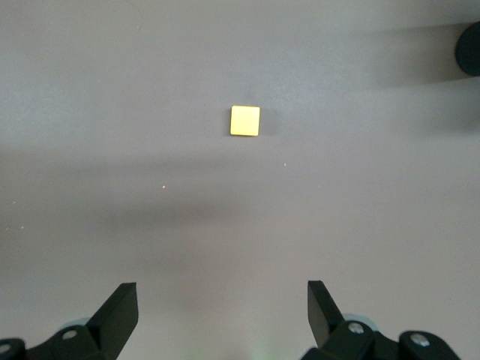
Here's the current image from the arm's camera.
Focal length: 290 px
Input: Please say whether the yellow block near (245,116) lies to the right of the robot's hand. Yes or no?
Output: yes
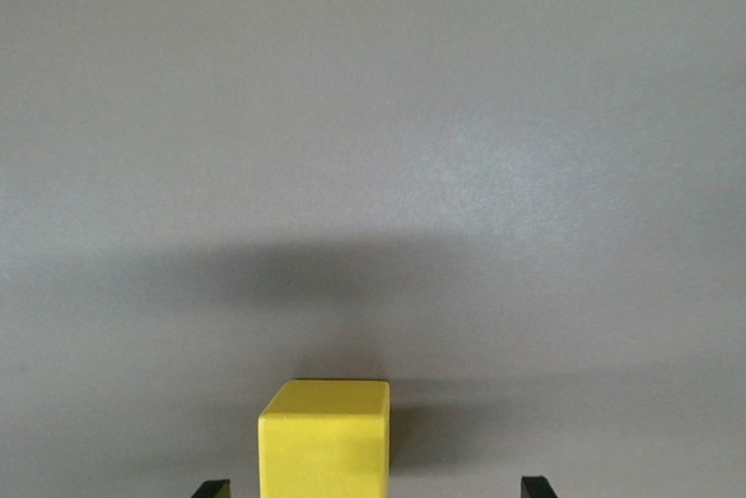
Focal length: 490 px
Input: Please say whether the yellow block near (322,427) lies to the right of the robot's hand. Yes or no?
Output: no
